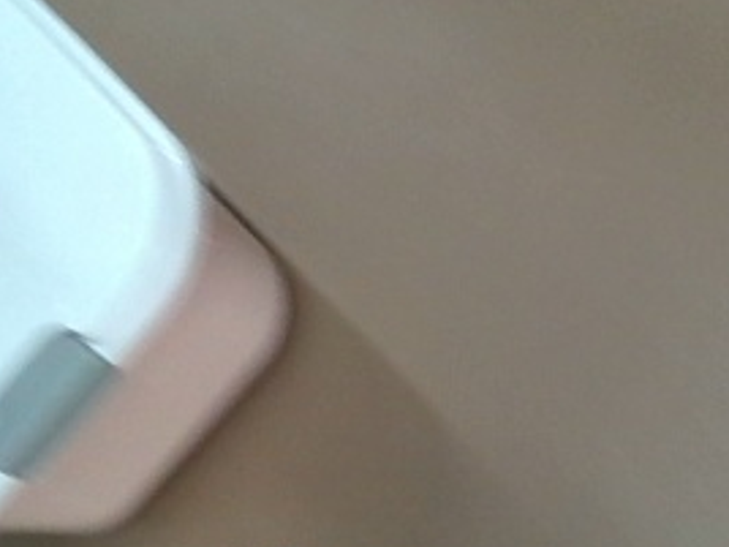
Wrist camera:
<question>is the camera less than 830 millimeters away from point (455,6)
(yes/no)</question>
<answer>Yes.</answer>
<question>Estimate how far from the lens point (213,485) is. Reply in plain English.</question>
<answer>The z-distance from the camera to point (213,485) is 579 millimeters.</answer>
<question>Tell me if point (637,238) is beyond 1000 millimeters from the camera. (yes/no)</question>
<answer>No.</answer>
<question>Which is farther out, point (102,53) or point (534,175)? Reply in plain English.</question>
<answer>When point (102,53) and point (534,175) are compared by camera distance, the farther is point (102,53).</answer>
<question>Depth check: which is nearer the camera, point (112,512) or point (659,461)? Reply in plain English.</question>
<answer>Of point (112,512) and point (659,461), nearest the camera position is point (659,461).</answer>
